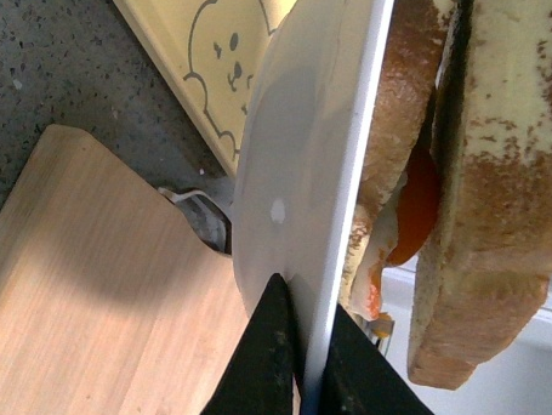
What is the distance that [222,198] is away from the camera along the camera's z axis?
270 millimetres

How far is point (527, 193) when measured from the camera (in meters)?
0.085

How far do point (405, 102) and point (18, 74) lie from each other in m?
0.107

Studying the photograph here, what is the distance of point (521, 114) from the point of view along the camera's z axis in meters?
0.085

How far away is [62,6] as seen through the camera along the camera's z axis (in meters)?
0.141

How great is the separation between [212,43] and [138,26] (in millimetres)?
53

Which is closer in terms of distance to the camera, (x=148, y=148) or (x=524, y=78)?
(x=524, y=78)

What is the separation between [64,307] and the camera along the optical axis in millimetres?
151

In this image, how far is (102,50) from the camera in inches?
6.30

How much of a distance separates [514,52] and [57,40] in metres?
0.123

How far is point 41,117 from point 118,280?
2.54 inches

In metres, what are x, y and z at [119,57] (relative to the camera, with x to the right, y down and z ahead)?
(-0.056, -0.053, 0.169)

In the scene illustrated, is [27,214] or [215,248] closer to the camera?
[27,214]

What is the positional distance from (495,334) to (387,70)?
6.0cm

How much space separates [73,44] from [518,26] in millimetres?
124

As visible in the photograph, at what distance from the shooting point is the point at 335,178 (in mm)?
74

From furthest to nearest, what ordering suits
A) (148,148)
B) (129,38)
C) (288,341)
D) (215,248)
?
(215,248), (148,148), (129,38), (288,341)

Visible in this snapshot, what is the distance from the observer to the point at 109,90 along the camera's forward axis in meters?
0.167

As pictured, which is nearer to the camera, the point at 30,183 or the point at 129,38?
the point at 30,183

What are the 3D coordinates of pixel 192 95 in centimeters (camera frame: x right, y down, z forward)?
(-3.6, -4.8, 20.7)

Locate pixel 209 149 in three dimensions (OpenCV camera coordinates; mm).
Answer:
(-34, -29, 241)

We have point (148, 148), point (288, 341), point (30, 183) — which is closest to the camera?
point (288, 341)

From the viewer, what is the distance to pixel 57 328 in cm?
15.0
